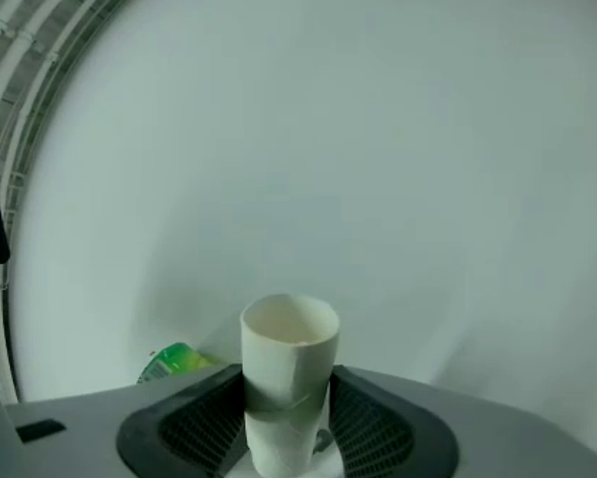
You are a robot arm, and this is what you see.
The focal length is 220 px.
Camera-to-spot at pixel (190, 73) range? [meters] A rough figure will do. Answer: 0.32 m
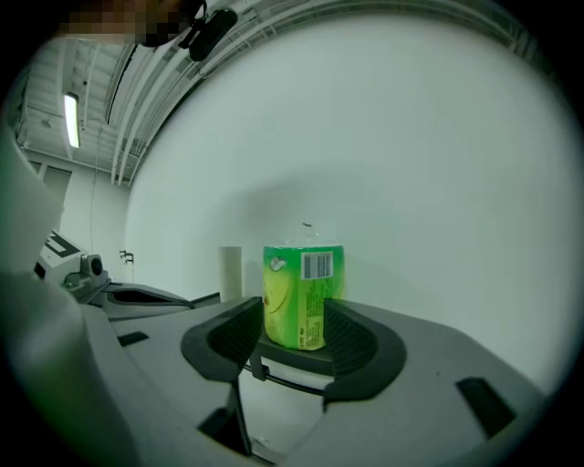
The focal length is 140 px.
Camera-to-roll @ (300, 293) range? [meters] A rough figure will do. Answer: 0.11 m
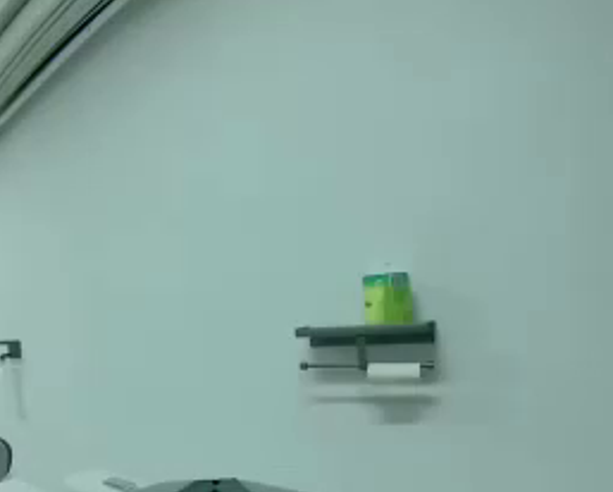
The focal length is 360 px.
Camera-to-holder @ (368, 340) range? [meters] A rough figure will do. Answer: 0.79 m
